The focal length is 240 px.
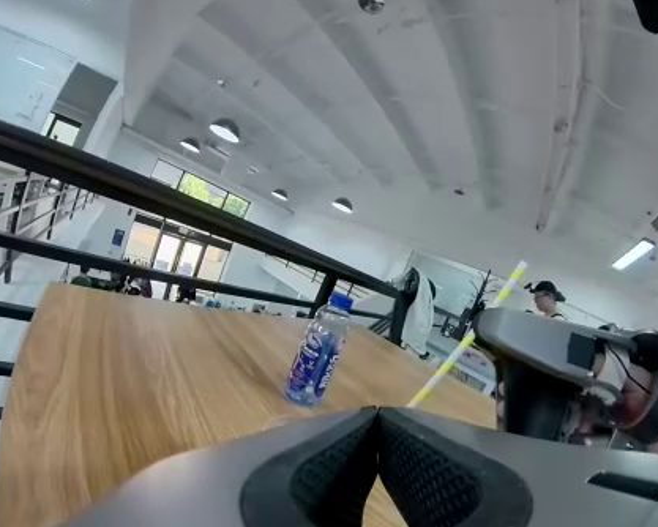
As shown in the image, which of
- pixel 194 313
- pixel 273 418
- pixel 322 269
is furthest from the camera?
pixel 322 269

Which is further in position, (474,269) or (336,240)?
(336,240)

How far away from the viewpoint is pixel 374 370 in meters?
0.678

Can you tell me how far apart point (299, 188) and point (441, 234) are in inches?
193.86

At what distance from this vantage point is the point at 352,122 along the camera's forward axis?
450.1 centimetres

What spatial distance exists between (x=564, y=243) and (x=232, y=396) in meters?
5.843

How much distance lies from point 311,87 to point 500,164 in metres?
3.609

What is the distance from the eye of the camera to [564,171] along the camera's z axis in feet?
7.213

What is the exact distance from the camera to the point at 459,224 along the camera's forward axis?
493.6 centimetres

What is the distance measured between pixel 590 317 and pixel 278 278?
8.014 meters

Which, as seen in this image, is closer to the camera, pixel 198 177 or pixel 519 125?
pixel 519 125

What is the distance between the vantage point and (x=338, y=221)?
7.011 meters

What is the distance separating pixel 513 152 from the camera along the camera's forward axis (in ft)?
9.553

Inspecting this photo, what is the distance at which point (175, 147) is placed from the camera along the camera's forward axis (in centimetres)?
556.0

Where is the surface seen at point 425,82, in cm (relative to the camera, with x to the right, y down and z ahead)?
(123.4, -261.5, 284.3)

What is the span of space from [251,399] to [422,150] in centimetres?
515.6

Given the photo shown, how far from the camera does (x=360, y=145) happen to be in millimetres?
5175

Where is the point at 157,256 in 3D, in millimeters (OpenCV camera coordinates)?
(-5058, -320, 6525)

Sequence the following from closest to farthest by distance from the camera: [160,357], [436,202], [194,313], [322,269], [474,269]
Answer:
[160,357], [194,313], [322,269], [474,269], [436,202]

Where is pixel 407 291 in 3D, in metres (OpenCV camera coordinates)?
(0.432, 0.148, 1.256)

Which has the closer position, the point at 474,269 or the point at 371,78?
the point at 371,78

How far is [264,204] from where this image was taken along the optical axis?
791.2 cm

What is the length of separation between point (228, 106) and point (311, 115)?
193.6 cm
